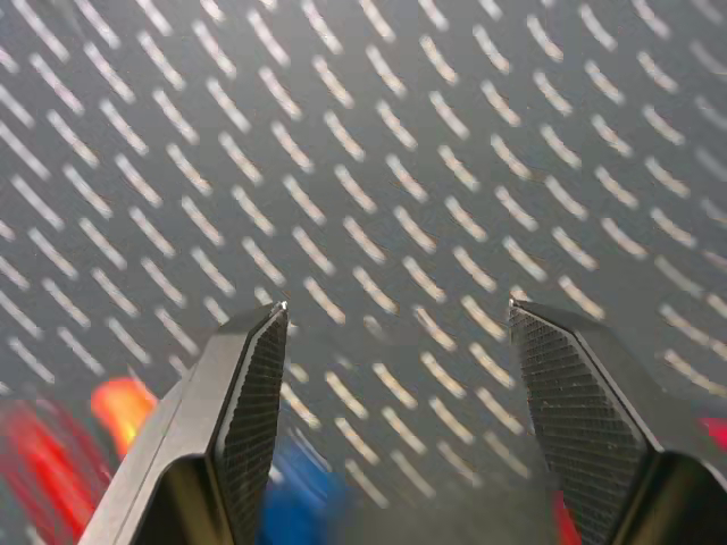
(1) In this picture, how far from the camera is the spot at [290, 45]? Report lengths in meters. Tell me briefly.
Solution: The camera is 0.191 meters from the spot at [290, 45].
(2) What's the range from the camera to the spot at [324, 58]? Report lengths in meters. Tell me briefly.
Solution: The camera is 0.192 meters from the spot at [324, 58].
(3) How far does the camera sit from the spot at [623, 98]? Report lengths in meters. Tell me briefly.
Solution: Estimated at 0.186 meters.
